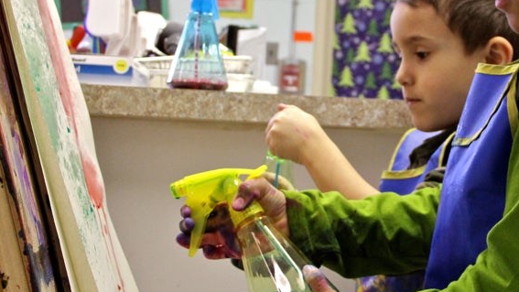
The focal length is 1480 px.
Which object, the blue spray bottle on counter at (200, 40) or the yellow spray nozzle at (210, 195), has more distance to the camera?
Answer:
The blue spray bottle on counter is the farther one.
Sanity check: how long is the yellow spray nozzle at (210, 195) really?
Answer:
Roughly 14 centimeters.
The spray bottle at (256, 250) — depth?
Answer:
I'd say 180 centimeters.
